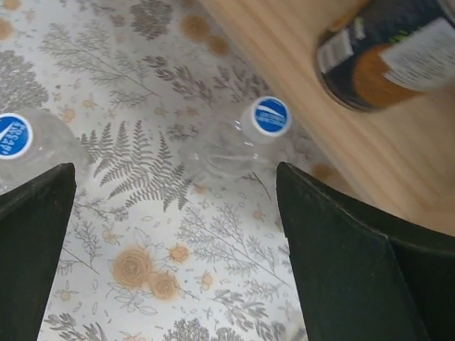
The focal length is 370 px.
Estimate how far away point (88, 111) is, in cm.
44.6
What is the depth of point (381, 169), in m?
0.25
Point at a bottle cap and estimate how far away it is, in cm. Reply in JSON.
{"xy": [7, 133], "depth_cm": 22.1}
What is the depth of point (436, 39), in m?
0.17
